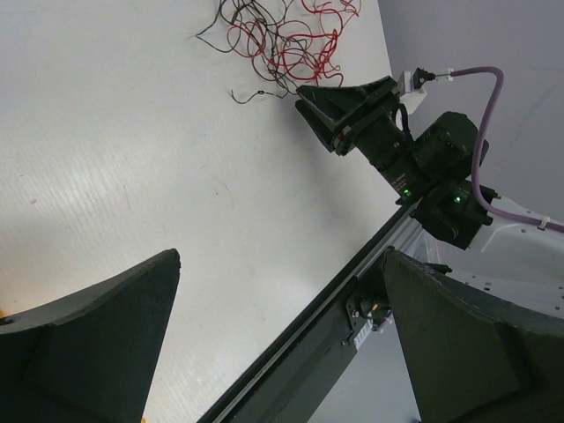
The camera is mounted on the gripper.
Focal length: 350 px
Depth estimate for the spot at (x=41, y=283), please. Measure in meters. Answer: 0.291 meters.
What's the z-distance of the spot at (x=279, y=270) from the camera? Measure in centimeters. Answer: About 49.8 centimeters from the camera.
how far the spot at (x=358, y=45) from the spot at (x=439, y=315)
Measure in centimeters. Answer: Somewhere around 62.5 centimeters.
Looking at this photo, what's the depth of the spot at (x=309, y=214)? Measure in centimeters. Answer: I'd say 54.0 centimeters.
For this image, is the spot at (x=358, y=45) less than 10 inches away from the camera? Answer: No.
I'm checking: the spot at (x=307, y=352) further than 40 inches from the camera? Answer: No.
